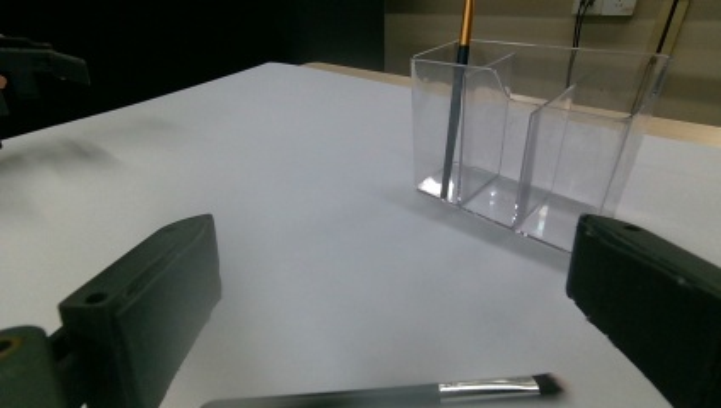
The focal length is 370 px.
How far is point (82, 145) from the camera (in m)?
0.442
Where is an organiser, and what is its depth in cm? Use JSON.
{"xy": [529, 124], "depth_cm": 19.6}
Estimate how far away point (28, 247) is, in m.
0.275
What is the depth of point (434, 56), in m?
0.249
